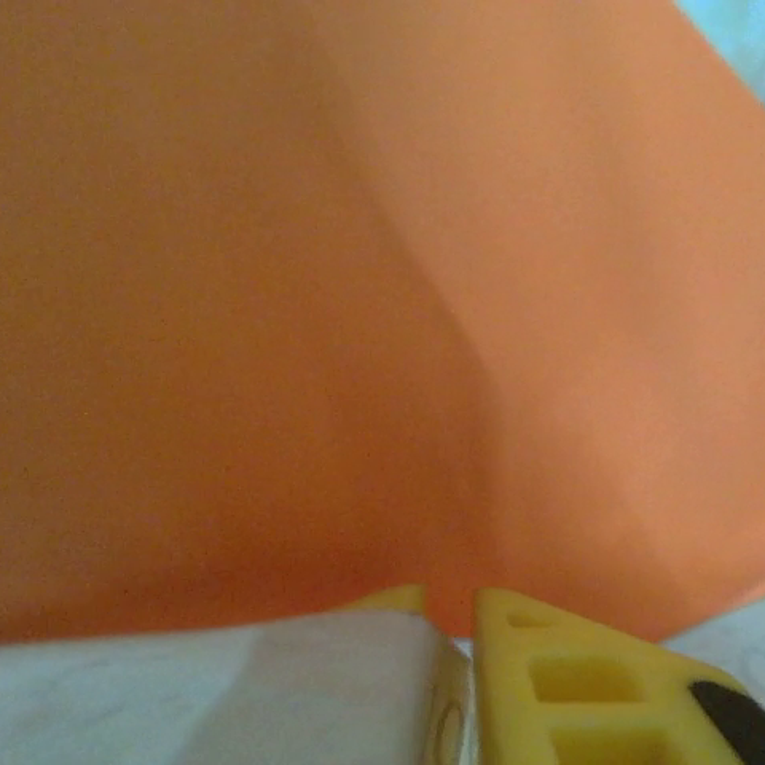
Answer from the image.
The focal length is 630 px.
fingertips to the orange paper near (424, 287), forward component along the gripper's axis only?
11 millimetres
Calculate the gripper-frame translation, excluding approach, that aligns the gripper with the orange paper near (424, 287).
left 3 millimetres; up 48 millimetres
